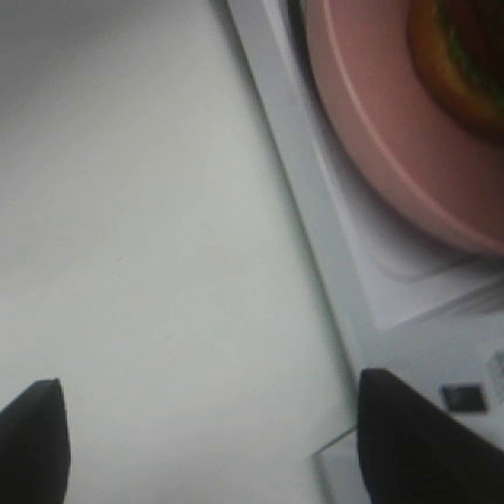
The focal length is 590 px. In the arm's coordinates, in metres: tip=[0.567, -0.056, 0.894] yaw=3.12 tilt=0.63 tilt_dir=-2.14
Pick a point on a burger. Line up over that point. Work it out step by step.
Burger: at (502, 59)
Where the gripper would land: (72, 384)
Error right in the picture ≈ 0.185 m
Error up in the picture ≈ 0.154 m
Picture right, in the arm's axes = (cos(yaw), sin(yaw)) = (cos(3.12), sin(3.12)) = (-1.000, 0.022)
Picture up, in the arm's axes = (-sin(yaw), cos(yaw)) = (-0.022, -1.000)
Move = error right * picture right + error up * picture up = 0.185 * (-1.000, 0.022) + 0.154 * (-0.022, -1.000) = (-0.188, -0.150) m
Goal = tip + move = (0.567, -0.056) + (-0.188, -0.150) = (0.379, -0.206) m
Length of the move = sqrt((-0.188)^2 + (-0.150)^2) = 0.241 m
Lined up before moving (within 0.02 m)? 0.241 >= 0.02, so no
